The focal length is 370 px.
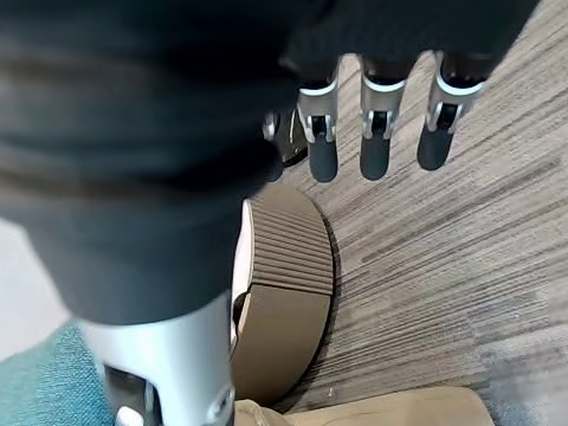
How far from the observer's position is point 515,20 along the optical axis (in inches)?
2.69

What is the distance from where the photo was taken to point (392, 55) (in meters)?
0.07

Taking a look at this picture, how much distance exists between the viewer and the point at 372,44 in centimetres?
7.2

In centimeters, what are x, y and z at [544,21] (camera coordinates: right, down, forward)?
(44.7, -32.6, 64.8)

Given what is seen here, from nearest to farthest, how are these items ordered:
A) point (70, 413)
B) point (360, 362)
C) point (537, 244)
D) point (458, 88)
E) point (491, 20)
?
point (491, 20) < point (458, 88) < point (70, 413) < point (537, 244) < point (360, 362)

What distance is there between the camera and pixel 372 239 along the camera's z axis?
77.8 centimetres

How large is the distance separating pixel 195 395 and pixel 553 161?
2.220 feet

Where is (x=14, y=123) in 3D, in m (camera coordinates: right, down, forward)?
(-0.030, -0.010, 0.044)

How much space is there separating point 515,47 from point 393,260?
1.436ft

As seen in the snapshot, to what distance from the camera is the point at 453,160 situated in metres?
0.70

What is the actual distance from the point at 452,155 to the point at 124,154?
74.5 centimetres

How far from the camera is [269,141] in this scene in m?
0.07

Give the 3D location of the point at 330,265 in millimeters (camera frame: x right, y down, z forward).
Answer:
(107, 120, 838)

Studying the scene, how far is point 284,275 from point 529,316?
0.42 meters

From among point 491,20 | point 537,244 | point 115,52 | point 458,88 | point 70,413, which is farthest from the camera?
point 537,244

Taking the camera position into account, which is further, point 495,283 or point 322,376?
point 322,376

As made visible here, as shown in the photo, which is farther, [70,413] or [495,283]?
[495,283]

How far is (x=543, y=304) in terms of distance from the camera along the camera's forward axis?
52.7cm

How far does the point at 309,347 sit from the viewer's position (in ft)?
2.52

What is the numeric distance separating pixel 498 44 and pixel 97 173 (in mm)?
74

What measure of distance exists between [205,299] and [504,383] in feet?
2.08

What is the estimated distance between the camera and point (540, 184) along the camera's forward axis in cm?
57.8

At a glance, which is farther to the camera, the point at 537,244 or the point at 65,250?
the point at 537,244
